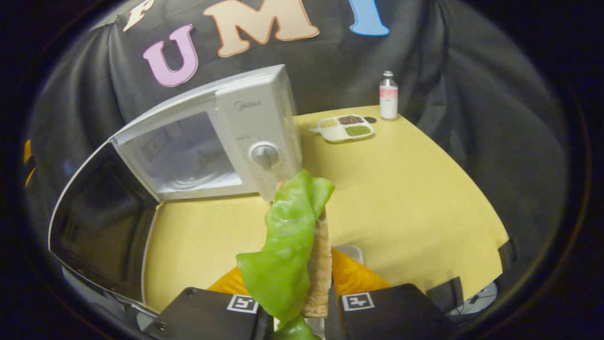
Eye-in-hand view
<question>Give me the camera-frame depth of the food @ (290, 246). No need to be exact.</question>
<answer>Depth: 3in.</answer>
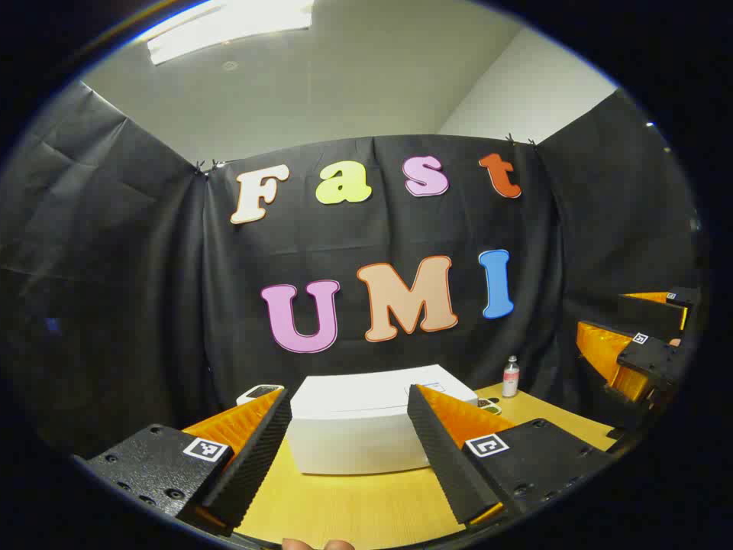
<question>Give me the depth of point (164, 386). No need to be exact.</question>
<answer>Depth: 21in.</answer>
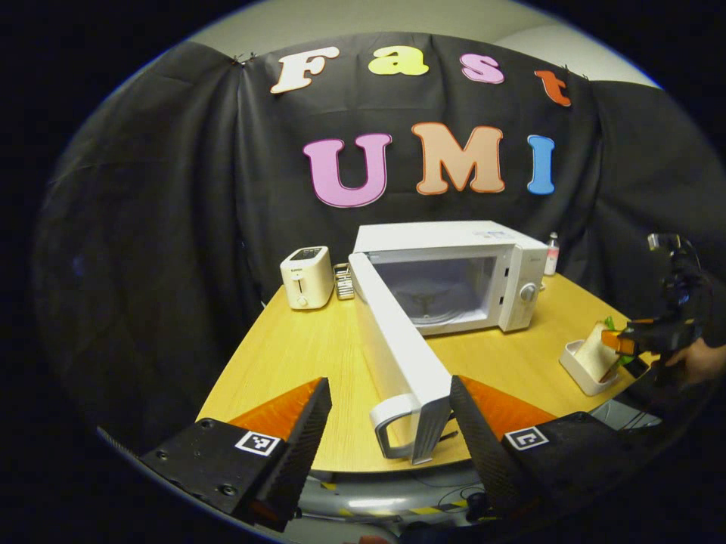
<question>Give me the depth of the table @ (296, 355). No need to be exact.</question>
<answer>Depth: 19in.</answer>
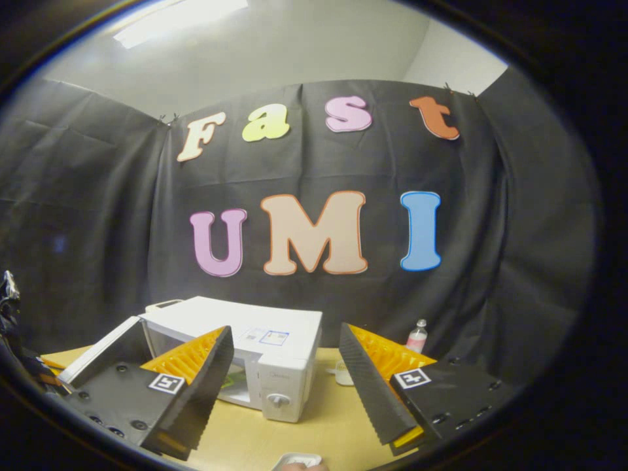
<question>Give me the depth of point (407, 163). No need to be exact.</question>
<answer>Depth: 26in.</answer>
